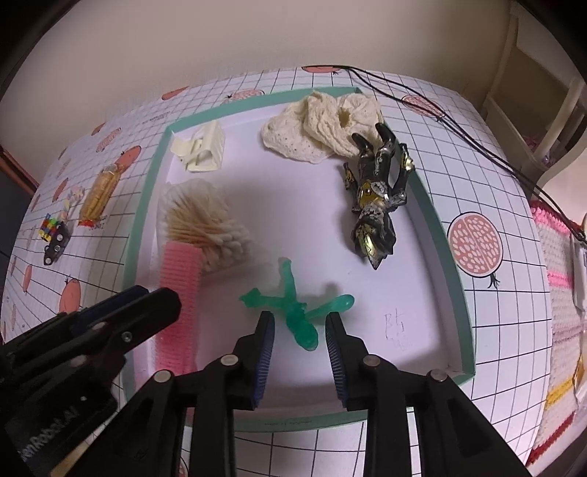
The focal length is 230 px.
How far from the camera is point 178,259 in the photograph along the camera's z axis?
123 mm

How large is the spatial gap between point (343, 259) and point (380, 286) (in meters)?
0.031

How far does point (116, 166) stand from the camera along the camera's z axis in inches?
9.01

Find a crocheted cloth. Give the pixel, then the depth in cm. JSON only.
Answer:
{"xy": [319, 125], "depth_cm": 15.3}

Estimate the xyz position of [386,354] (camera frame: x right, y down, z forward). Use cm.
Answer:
(5.8, 6.2, 12.9)

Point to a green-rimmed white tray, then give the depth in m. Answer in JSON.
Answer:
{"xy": [147, 206], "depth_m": 0.173}

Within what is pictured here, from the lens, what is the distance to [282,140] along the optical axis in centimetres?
17.7

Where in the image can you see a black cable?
(472, 141)

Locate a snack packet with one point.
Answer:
(99, 195)

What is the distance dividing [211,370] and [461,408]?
0.296ft

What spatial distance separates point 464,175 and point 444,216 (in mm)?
71

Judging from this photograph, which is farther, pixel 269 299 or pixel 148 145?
pixel 148 145

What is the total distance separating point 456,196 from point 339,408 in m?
0.203

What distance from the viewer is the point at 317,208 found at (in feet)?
0.564

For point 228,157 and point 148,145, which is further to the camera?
point 148,145

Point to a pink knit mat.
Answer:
(558, 294)

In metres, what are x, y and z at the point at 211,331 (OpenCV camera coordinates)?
(-0.060, 0.051, 0.145)

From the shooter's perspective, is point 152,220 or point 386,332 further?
point 152,220

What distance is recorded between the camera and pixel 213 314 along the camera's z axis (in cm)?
15.0

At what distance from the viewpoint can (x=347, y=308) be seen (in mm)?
136

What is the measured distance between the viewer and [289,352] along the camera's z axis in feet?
0.448

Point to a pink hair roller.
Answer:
(180, 294)

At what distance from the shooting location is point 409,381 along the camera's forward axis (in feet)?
0.224
